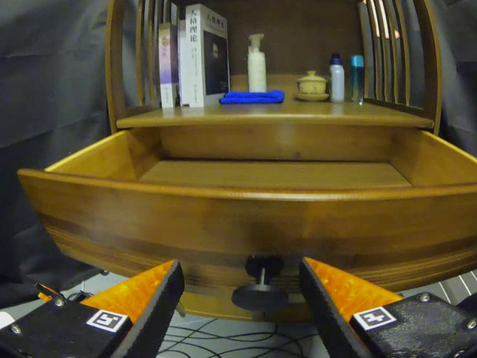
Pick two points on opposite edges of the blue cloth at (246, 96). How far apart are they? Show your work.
True span ≈ 13.5 cm
Edge pixels: (222, 97), (283, 96)
Span in pixels = √((283 - 222)² + (97 - 96)²) = 61 px
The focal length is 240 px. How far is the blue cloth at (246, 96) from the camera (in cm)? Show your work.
Distance from the camera = focal length × true span / span in pixels = 240 × 13.5 / 61 = 53.1 cm
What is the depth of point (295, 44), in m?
0.566
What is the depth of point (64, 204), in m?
0.181
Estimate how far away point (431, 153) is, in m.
0.257
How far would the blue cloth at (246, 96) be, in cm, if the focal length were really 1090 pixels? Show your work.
Distance from the camera = focal length × true span / span in pixels = 1090 × 13.5 / 61 = 241.2 cm
